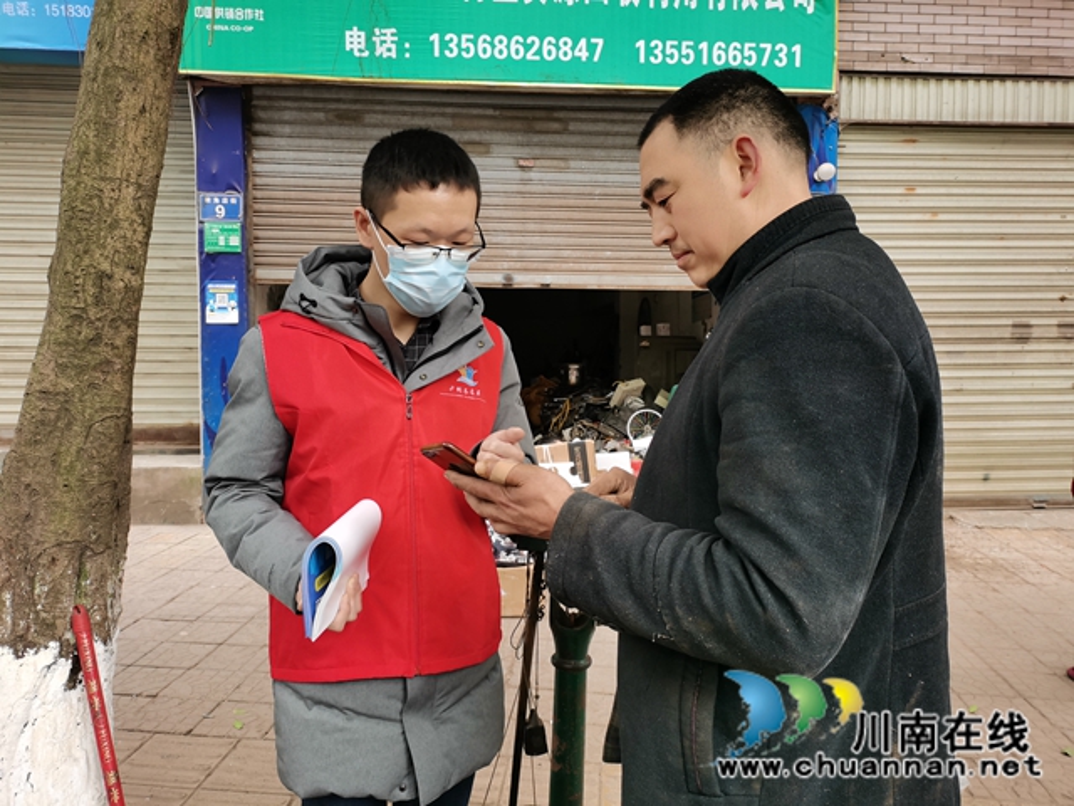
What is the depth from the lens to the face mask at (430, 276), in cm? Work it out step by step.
Opposite edges: (383, 247), (478, 247)
Real size parallel to the image plane ≈ 14.6 cm
Size in pixels = 478 − 383 = 95 px
Focal length ≈ 840 px
Distance = focal length × real size ÷ size in pixels = 840 × 14.6 ÷ 95 = 129.1 cm
